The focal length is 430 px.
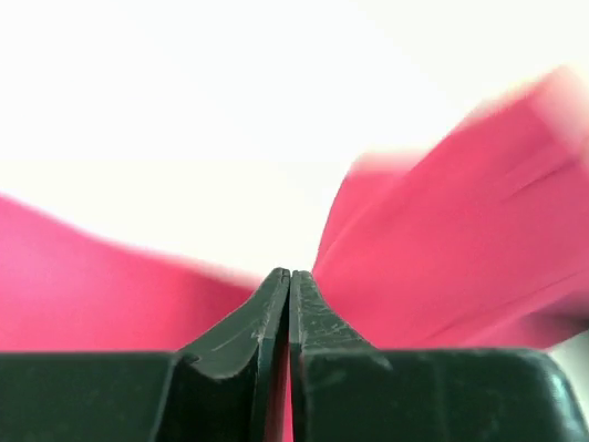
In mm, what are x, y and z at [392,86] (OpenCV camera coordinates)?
(164, -223, 721)

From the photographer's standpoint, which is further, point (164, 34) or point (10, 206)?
point (164, 34)

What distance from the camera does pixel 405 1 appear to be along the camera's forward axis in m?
0.596

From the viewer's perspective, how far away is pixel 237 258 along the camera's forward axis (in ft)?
2.050

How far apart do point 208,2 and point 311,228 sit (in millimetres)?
387

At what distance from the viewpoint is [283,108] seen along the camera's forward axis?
2.546 feet

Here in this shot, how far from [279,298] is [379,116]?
0.717 metres

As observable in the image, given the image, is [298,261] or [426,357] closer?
[426,357]

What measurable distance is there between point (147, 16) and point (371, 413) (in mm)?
719

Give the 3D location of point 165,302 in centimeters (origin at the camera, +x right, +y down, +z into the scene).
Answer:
(-15.2, 9.7, 51.5)

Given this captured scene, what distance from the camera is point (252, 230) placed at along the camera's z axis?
2.182ft

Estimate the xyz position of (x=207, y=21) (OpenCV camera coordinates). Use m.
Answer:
(-0.127, -0.292, 0.641)

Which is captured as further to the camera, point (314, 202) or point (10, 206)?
point (314, 202)

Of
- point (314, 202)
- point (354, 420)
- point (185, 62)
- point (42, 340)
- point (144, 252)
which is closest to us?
point (354, 420)

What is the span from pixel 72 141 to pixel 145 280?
18.1cm

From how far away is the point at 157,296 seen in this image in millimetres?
511

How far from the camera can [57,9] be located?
1.775 feet

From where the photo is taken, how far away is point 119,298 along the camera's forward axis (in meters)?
0.478

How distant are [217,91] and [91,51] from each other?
0.656 ft

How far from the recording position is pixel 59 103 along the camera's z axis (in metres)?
0.507

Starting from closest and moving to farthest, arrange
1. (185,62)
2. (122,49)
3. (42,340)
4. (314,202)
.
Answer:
(42,340) → (122,49) → (185,62) → (314,202)

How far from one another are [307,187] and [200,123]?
231mm

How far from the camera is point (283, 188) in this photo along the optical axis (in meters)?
0.749
